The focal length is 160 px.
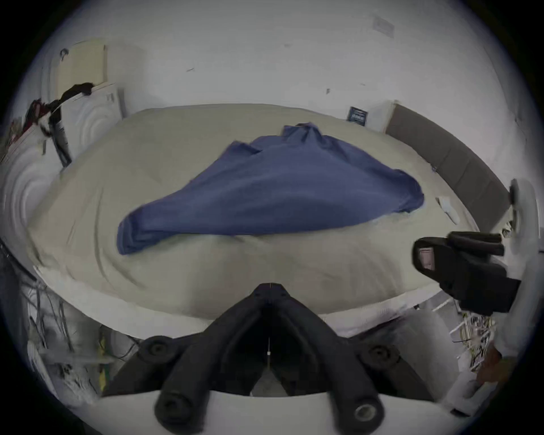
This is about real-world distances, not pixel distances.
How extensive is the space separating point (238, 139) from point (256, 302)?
409mm

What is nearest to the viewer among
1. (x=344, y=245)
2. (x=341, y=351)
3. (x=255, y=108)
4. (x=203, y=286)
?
(x=341, y=351)

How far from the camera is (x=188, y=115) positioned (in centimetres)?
52.4

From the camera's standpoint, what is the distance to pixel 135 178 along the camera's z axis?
0.24 metres

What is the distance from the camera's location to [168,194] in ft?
0.76

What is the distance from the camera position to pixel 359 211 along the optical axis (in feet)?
0.88

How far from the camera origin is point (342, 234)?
24.7 cm

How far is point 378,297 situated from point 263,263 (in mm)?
177

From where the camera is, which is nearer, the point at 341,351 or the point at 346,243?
the point at 341,351

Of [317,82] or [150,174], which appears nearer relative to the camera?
[150,174]

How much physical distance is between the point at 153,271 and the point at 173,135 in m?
0.40

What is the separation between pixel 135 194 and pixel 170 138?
9.19 inches

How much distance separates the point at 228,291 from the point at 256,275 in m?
0.04

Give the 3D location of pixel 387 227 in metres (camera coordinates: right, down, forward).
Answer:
(0.236, 0.020, 0.274)

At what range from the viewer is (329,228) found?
0.25 metres

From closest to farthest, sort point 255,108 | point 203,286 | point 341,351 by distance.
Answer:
point 341,351
point 203,286
point 255,108

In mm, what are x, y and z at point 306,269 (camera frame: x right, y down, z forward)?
(45, 68, 201)

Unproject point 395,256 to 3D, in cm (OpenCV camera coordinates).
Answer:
(22.8, 7.1, 23.4)

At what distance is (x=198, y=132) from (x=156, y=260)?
1.278 feet

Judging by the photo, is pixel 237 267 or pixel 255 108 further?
pixel 255 108

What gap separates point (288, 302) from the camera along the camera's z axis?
81 millimetres

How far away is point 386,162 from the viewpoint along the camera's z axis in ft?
1.69

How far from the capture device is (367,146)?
58.5 centimetres
